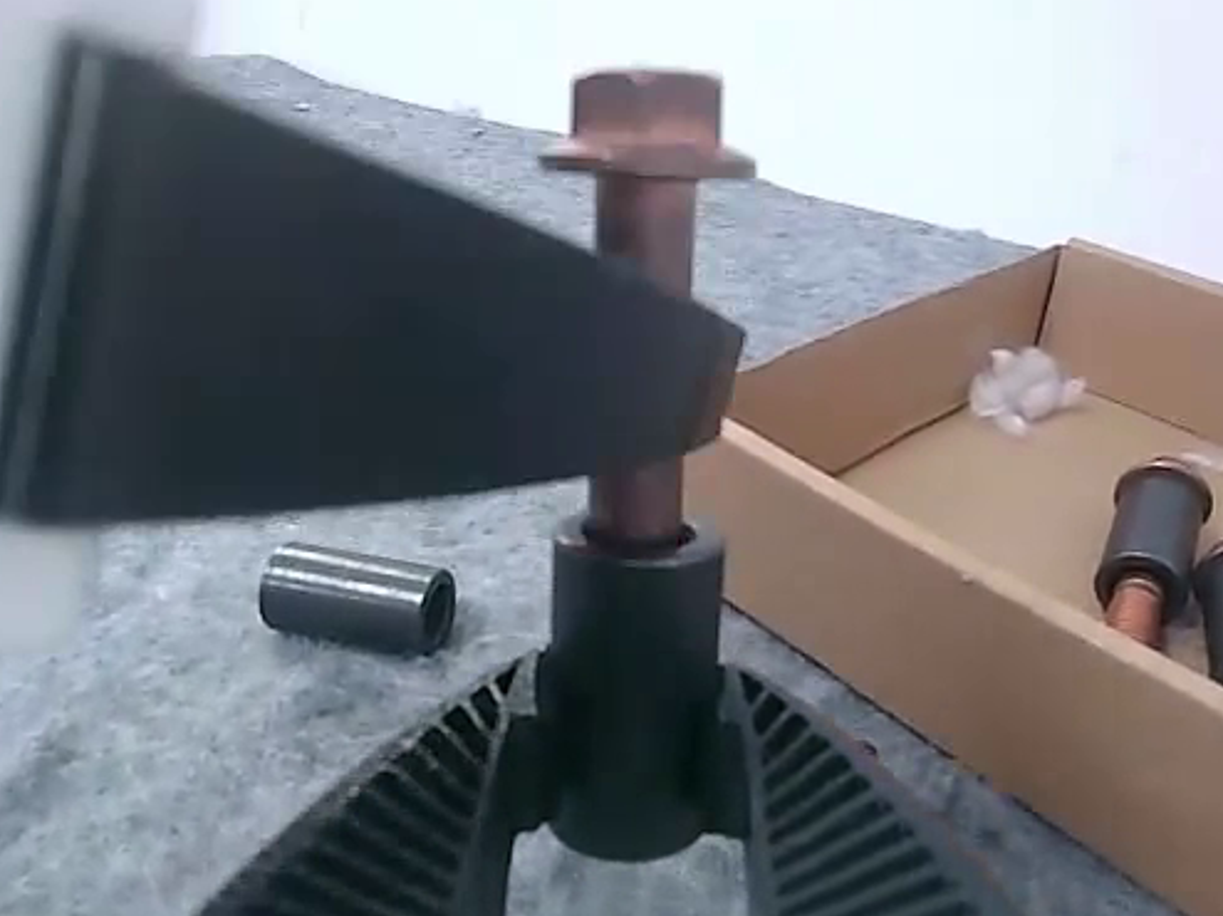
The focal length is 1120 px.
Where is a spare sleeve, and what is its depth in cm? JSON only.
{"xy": [357, 597], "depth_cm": 20.6}
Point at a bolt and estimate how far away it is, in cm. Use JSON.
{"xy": [644, 122], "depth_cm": 9.5}
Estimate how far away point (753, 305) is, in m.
0.36
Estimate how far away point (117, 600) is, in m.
0.22
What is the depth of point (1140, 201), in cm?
38.8
